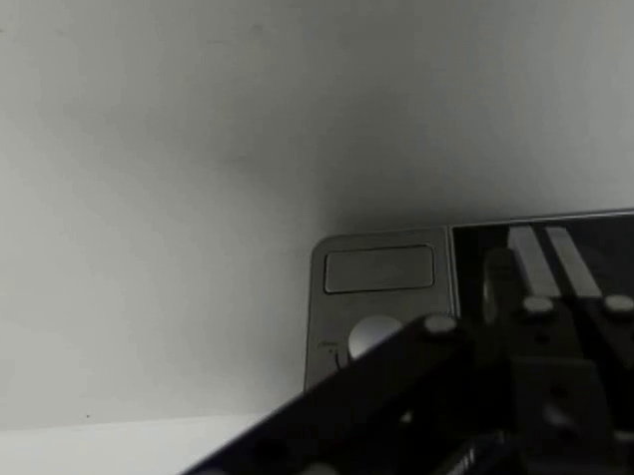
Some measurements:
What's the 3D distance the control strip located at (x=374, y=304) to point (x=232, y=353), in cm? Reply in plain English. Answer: I'd say 22 centimeters.
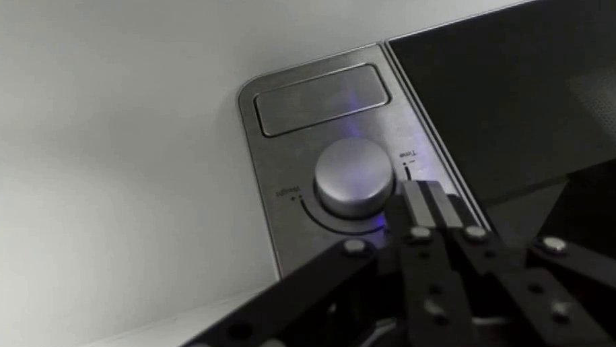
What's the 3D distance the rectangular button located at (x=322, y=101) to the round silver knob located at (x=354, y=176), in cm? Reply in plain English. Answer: I'd say 5 centimeters.
